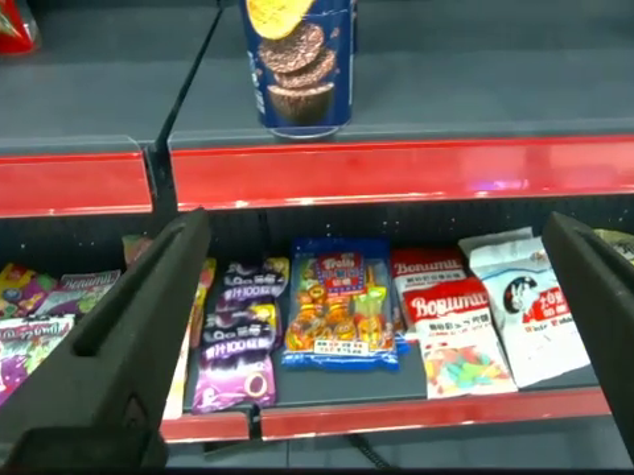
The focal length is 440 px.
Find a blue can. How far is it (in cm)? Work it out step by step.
Location: (299, 52)
Endpoints: (251, 69), (352, 69)
Apparent span = 352 - 251 = 101 px
Real span ≈ 6.1 cm
Depth = focal length · real span / apparent span = 440 · 6.1 / 101 = 26.6 cm
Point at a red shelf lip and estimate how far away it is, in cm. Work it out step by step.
Location: (322, 173)
Endpoints: (470, 140), (472, 198)
Apparent span = √((472 - 470)² + (198 - 140)²) = 58 px
Real span ≈ 4.0 cm
Depth = focal length · real span / apparent span = 440 · 4.0 / 58 = 30.3 cm
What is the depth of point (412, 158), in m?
0.289
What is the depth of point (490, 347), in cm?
61.2
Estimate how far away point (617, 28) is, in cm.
42.7
